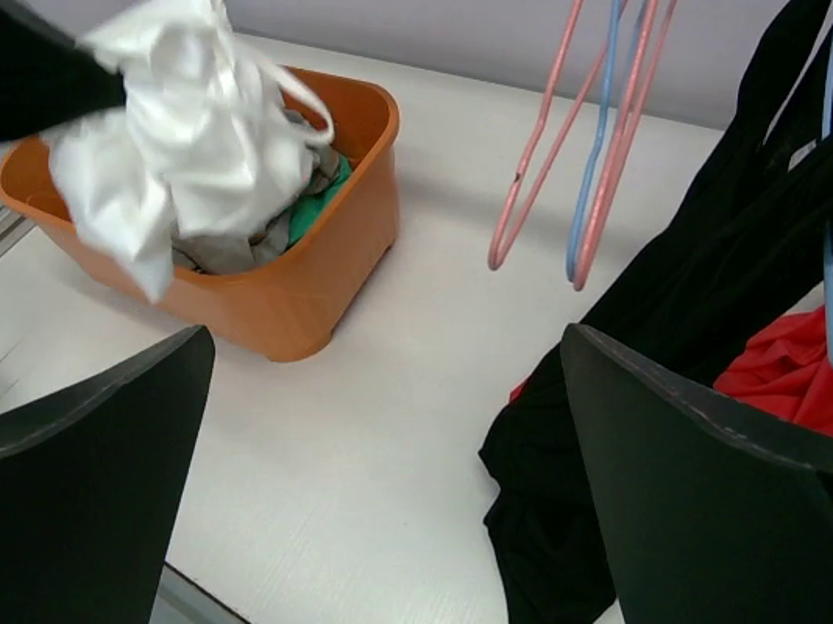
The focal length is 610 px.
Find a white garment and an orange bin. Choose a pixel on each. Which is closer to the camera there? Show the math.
White garment: at (203, 156), depth ≈ 30.9 cm
Orange bin: at (280, 309), depth ≈ 52.5 cm
Comparison: 30.9 < 52.5
Answer: white garment
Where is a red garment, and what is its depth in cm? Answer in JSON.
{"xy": [785, 378], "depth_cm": 48.6}
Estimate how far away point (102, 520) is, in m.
0.096
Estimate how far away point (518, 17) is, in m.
0.788
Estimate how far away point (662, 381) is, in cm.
10.5
